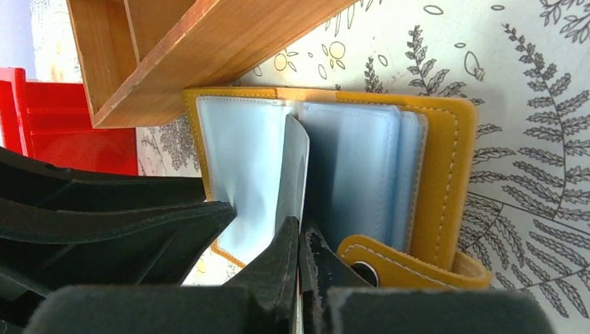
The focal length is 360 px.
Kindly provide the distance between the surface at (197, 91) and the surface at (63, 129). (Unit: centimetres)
14.0 cm.

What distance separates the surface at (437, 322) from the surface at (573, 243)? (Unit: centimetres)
8.9 cm.

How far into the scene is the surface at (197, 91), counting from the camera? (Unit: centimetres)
18.3 cm.

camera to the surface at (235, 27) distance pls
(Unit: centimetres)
13.5 cm.

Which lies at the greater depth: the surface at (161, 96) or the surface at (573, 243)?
The surface at (161, 96).

